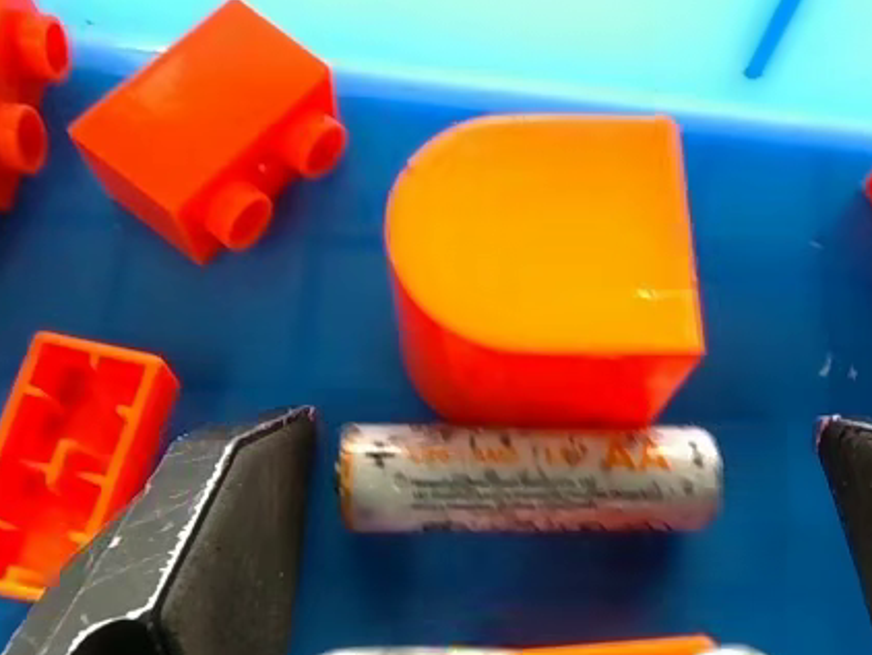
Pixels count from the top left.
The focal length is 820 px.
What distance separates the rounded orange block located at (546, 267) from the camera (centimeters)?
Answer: approximately 9.5 centimeters
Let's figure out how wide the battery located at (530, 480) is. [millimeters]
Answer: approximately 13 millimeters
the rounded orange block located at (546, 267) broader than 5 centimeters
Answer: no
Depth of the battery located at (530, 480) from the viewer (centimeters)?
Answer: approximately 10.6 centimeters
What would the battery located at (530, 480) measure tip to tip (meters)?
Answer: approximately 0.050 meters
